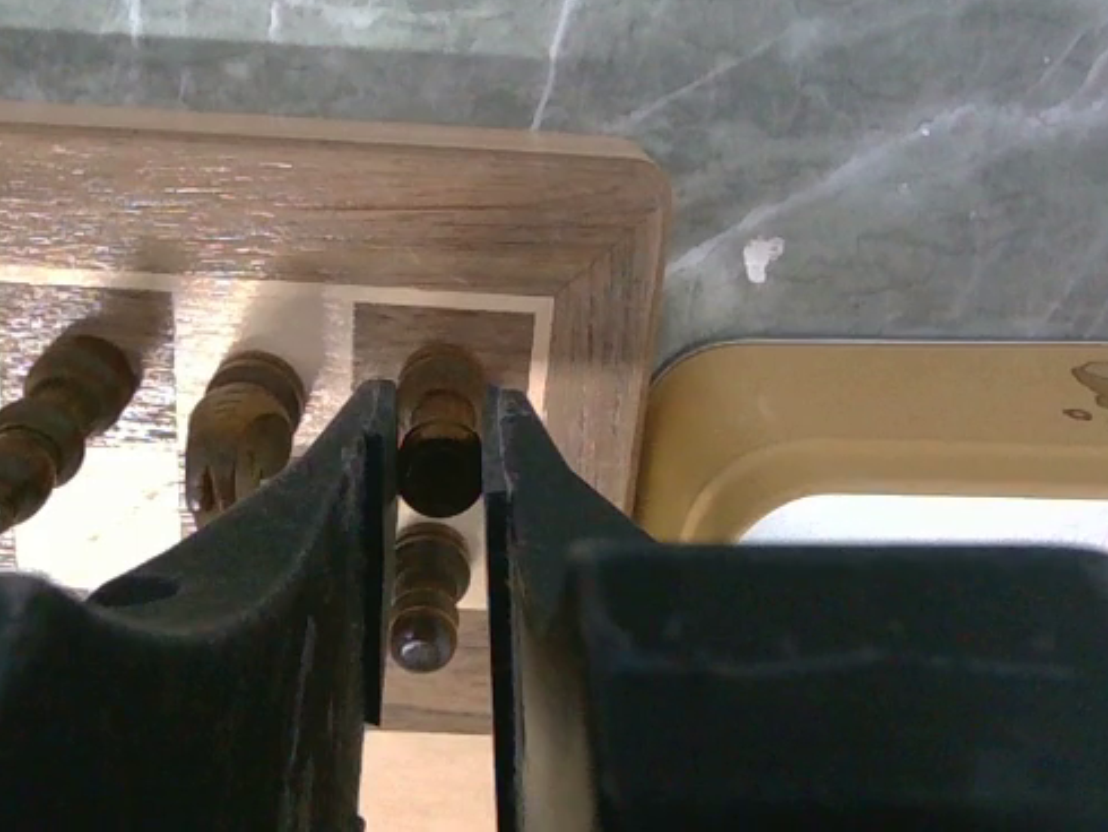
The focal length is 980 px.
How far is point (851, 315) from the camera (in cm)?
19.6
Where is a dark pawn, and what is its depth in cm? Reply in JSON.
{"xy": [78, 385], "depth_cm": 15.7}
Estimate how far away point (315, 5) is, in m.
0.17
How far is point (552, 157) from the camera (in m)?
0.16
